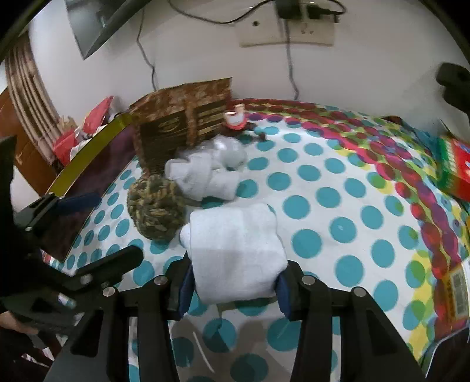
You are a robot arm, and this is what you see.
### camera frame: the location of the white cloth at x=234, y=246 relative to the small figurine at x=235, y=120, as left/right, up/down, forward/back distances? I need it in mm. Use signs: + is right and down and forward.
[-1, +119, -110]

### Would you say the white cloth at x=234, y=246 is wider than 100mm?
Nope

